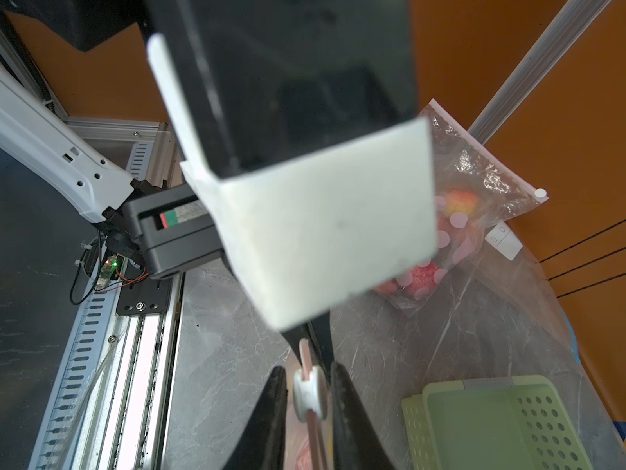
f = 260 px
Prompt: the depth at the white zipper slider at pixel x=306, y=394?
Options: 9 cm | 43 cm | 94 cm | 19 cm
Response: 9 cm

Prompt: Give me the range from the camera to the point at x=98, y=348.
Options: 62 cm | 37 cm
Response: 37 cm

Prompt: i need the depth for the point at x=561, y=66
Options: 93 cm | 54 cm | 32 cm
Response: 54 cm

